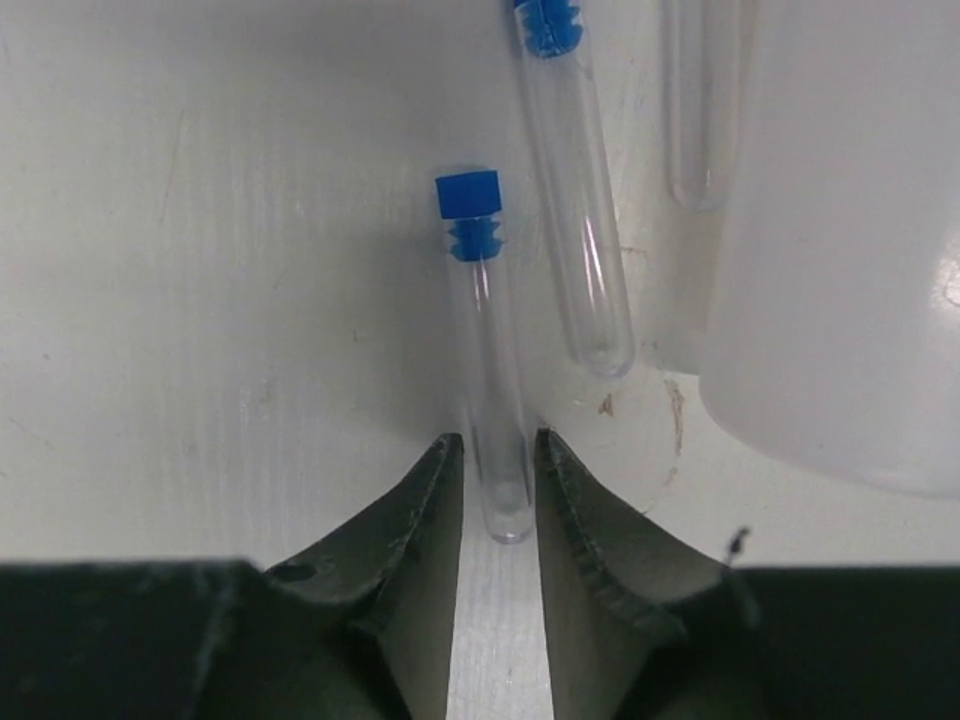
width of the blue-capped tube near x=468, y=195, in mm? Approx. 13 millimetres.
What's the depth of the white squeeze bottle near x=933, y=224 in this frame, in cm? Approx. 9.4 centimetres.
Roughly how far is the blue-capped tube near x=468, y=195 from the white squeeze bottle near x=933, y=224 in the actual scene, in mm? Approx. 80 millimetres.
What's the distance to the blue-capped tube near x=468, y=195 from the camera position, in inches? Approx. 5.1 inches.
